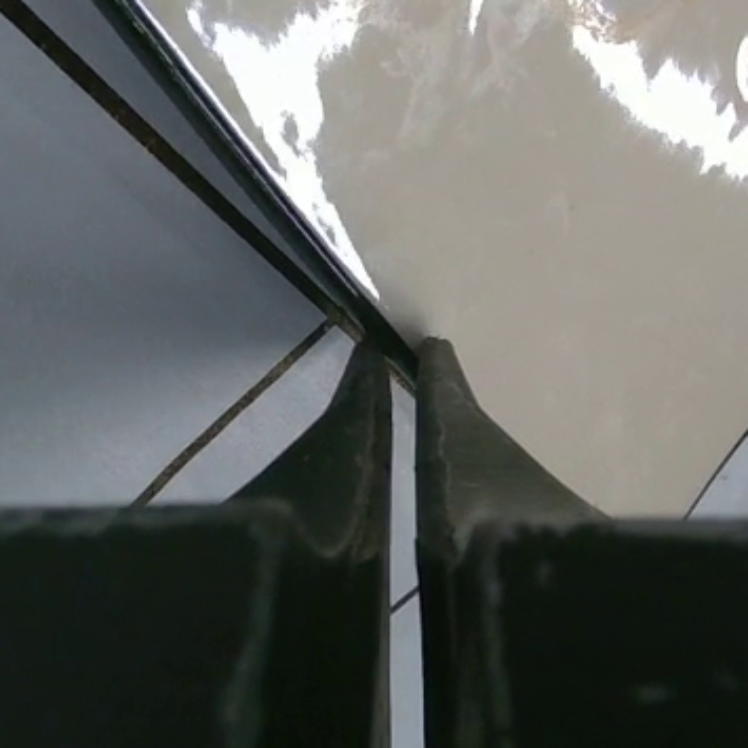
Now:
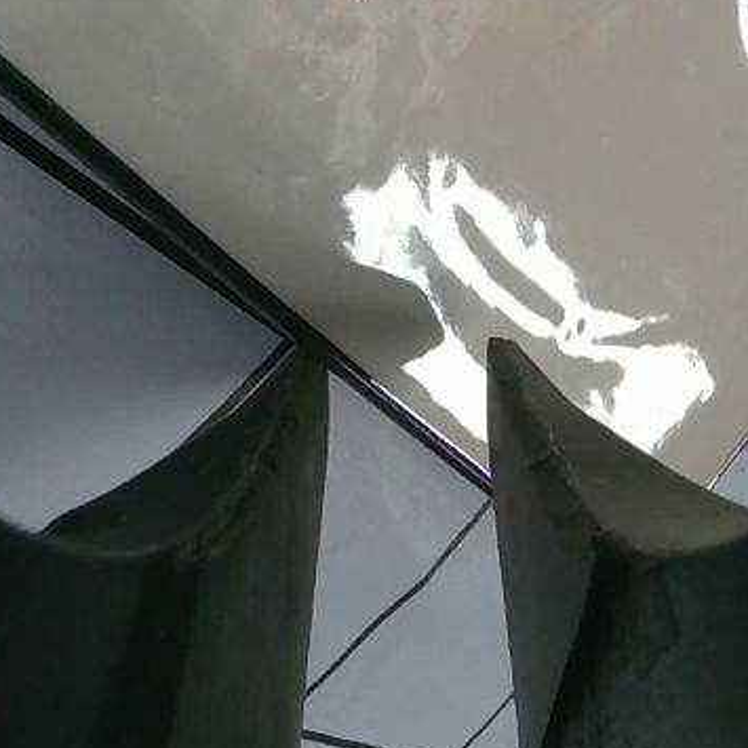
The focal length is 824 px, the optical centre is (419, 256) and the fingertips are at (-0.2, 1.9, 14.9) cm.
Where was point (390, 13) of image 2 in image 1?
[466, 0]
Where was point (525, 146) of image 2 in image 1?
[568, 138]
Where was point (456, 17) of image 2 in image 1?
[521, 9]
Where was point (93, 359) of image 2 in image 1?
[150, 323]
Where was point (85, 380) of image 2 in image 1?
[140, 344]
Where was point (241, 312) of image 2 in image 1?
[295, 290]
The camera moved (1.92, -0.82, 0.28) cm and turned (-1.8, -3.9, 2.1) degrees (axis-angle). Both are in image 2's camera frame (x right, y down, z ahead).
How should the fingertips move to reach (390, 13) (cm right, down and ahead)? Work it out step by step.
In image 1: (466, 0)
Lens distortion: small
With the camera's turn undone = (466, 0) rotated by (1.8, 3.9, -2.1) degrees = (513, -33)
Disparity in x = 513 - 390 = 123 px
Pixels from centre = 513 - 419 = 94 px
Depth = (focal length · move right - pixels from centre · move ahead) / disparity = (824 · 1.92 - 94 · 0.28) / 123 = (1582.08 - 26.32) / 123 = 1555.76 / 123 = 12.6 cm
Right of the camera = (x - centre x) · depth / focal length = (390 - 419) · 12.6 / 824 = -0.4 cm
Down from the camera = (y - centre y) · depth / focal length = (13 - 256) · 12.6 / 824 = -3.7 cm
Offset = (right, down, depth) - fingertips = (-0.4, -3.7, 12.6) - (-0.2, 1.9, 14.9) = (-0.2, -5.6, -2.3) cm
Between the fingers? no
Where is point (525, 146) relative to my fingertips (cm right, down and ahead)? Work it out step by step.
In image 1: (568, 138)
Lens distortion: small
With the camera's turn undone = (568, 138) rotated by (1.8, 3.9, -2.1) degrees = (623, 103)
Disparity in x = 623 - 525 = 98 px
Pixels from centre = 623 - 419 = 204 px
Depth = (focal length · move right - pixels from centre · move ahead) / disparity = (824 · 1.92 - 204 · 0.28) / 98 = (1582.08 - 57.12) / 98 = 1524.96 / 98 = 15.6 cm
Right of the camera = (x - centre x) · depth / focal length = (525 - 419) · 15.6 / 824 = 2.0 cm
Down from the camera = (y - centre y) · depth / focal length = (146 - 256) · 15.6 / 824 = -2.1 cm
Offset = (right, down, depth) - fingertips = (2.0, -2.1, 15.6) - (-0.2, 1.9, 14.9) = (2.2, -4.0, 0.7) cm
Between the fingers? no
